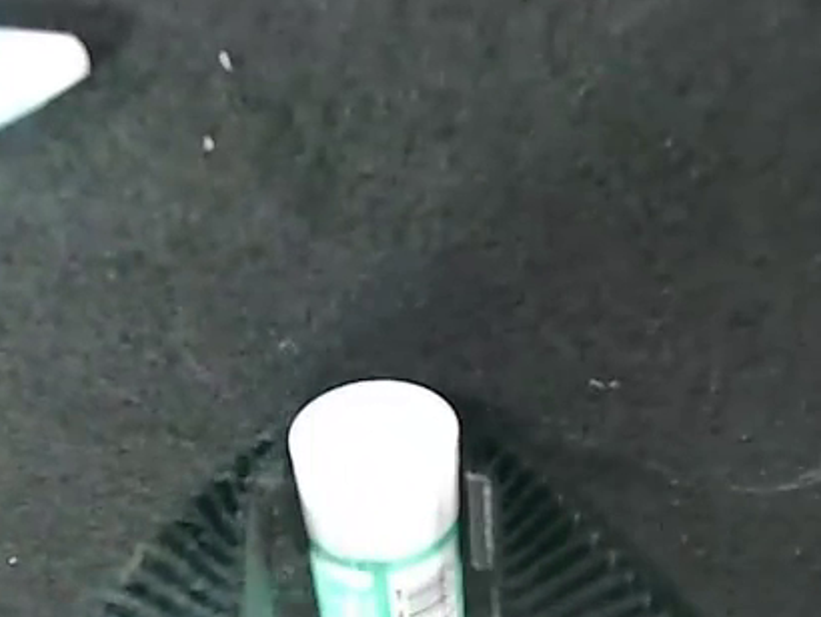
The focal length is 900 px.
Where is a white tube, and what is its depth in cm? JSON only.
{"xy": [373, 445], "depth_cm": 11.8}
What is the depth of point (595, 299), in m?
0.12
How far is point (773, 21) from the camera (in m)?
0.09
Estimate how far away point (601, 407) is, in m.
0.12
